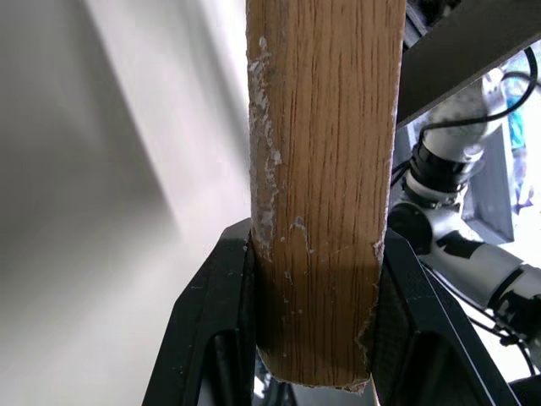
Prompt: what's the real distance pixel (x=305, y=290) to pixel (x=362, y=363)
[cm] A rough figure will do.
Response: around 2 centimeters

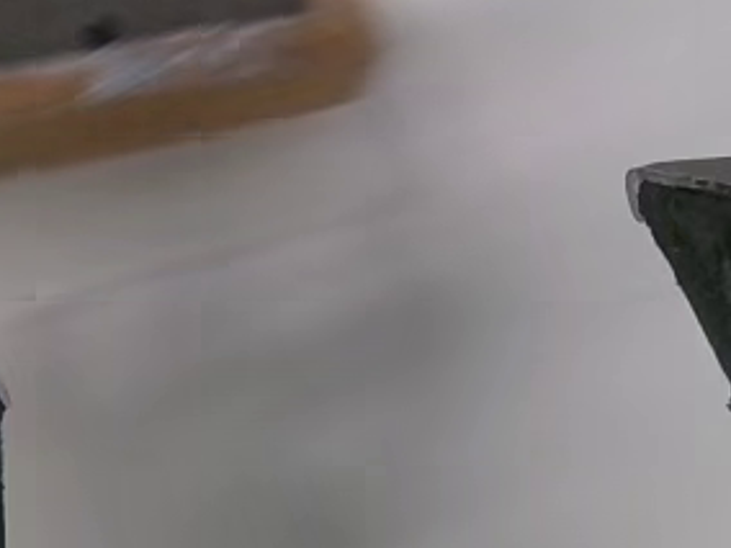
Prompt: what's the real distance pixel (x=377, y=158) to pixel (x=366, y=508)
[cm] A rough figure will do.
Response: around 6 centimeters

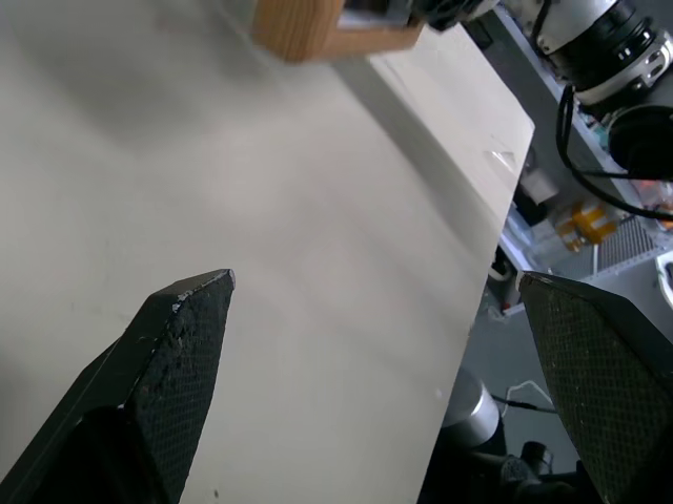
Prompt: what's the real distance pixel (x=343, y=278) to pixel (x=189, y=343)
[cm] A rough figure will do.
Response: around 15 centimeters

